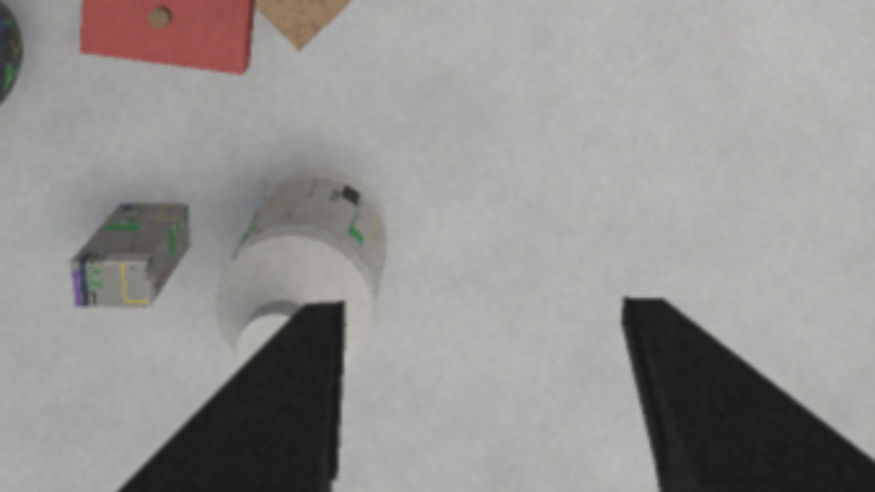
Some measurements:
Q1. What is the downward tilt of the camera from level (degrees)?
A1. 70

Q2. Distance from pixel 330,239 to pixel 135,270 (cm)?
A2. 8

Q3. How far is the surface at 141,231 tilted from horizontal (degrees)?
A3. 90

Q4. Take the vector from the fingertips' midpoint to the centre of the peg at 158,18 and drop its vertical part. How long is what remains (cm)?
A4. 14

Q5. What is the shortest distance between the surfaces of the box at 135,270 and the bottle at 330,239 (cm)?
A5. 3

